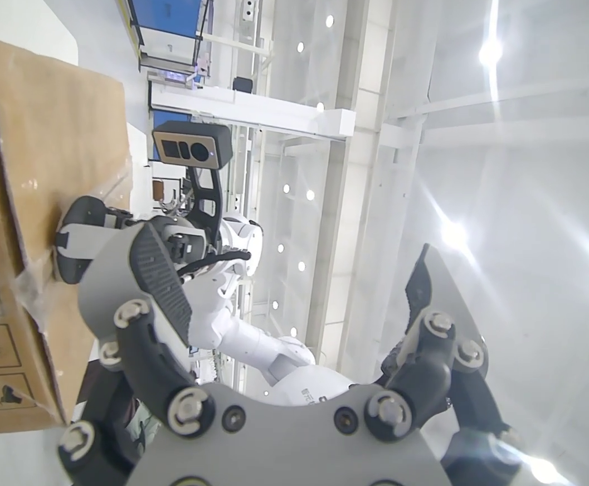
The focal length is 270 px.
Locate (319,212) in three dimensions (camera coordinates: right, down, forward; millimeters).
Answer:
(583, -715, 6168)

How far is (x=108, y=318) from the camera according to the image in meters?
0.078

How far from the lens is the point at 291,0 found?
543.6 cm

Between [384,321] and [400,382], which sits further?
[384,321]

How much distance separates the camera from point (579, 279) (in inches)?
120.39

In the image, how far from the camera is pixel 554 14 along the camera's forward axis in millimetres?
2619

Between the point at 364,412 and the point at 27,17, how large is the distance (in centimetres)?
63.3

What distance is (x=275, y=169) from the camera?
6850 millimetres

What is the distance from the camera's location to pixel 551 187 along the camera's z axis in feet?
10.329

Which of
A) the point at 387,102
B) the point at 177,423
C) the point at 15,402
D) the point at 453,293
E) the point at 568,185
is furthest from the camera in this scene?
the point at 387,102

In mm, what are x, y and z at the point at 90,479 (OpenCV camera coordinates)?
(-46, 53, 56)

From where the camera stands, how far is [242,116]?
17.070 feet

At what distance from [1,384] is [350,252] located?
19.954ft

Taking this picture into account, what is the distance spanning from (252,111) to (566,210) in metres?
5.197

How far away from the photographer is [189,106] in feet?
15.911

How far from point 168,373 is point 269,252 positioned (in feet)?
24.307

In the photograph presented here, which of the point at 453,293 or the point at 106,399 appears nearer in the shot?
the point at 106,399

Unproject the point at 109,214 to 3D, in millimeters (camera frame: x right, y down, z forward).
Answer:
(-132, -20, 183)

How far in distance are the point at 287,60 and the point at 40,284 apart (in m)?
7.121

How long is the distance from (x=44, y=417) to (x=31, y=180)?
0.157 meters

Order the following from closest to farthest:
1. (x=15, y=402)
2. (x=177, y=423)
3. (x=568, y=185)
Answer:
(x=177, y=423)
(x=15, y=402)
(x=568, y=185)

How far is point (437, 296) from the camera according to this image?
0.091 meters

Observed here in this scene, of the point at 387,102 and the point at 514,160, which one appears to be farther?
the point at 387,102
